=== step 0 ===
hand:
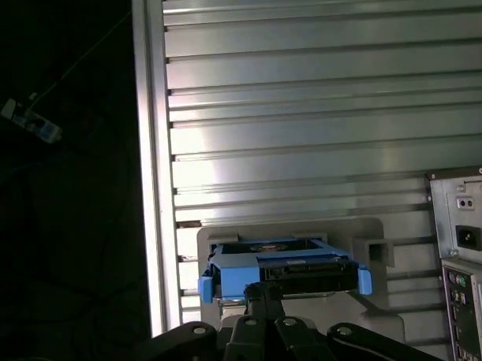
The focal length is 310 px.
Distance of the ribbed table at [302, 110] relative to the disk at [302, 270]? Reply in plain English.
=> Straight line: 22.0 centimeters.
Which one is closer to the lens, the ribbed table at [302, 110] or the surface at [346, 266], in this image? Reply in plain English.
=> Looks like the surface at [346, 266].
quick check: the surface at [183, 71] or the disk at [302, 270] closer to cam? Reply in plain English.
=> The disk at [302, 270] is closest.
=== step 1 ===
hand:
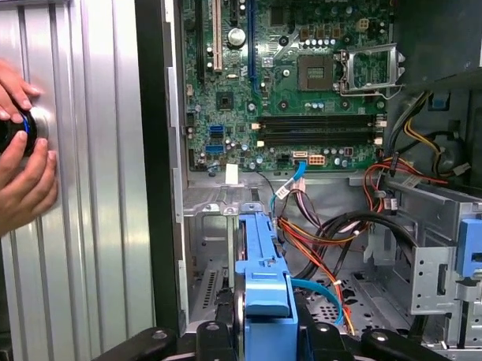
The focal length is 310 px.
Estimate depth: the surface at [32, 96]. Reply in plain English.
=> I'd estimate 40.1 centimeters.
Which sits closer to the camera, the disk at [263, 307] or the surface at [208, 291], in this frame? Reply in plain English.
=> The disk at [263, 307], I think.
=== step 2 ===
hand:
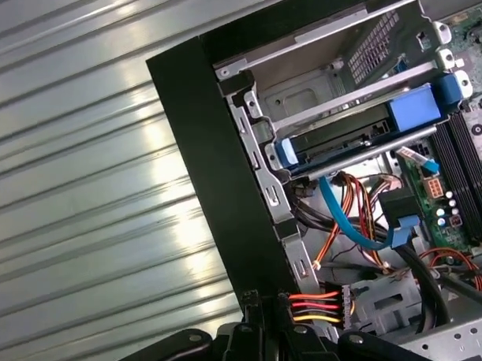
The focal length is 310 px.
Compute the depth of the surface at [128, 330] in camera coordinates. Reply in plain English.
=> I'd estimate 36.8 centimeters.
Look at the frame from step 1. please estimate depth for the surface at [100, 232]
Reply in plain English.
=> 43.1 centimeters or so.
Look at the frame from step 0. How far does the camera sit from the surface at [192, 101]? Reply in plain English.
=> It's 37.2 centimeters away.
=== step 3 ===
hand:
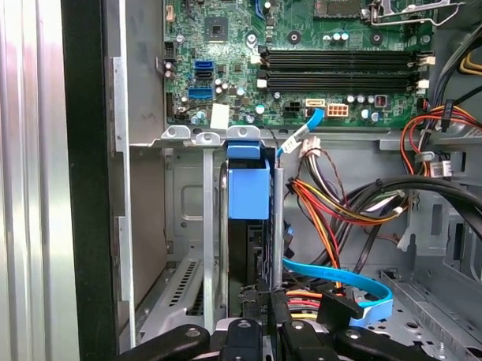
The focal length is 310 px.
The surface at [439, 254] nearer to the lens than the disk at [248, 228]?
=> No
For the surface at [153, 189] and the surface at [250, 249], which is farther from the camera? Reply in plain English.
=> The surface at [153, 189] sits farther back.
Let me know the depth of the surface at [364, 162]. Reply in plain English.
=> That's 30.9 centimeters.
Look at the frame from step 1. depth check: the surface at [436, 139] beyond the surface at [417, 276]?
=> Yes
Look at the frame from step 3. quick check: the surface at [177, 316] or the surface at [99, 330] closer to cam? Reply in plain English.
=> The surface at [99, 330], I think.
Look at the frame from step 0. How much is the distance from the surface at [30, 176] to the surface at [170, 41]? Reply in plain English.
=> Close to 106.4 centimeters.
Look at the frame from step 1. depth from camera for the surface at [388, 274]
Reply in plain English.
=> 38.4 centimeters from the camera.
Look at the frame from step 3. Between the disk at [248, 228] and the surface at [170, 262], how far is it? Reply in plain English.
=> roughly 18.5 centimeters
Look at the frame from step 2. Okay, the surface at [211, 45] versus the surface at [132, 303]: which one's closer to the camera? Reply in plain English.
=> The surface at [211, 45], it seems.
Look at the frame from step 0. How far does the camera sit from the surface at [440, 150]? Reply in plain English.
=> 37.3 centimeters from the camera.
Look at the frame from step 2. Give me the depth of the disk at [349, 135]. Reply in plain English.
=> 19.9 centimeters from the camera.
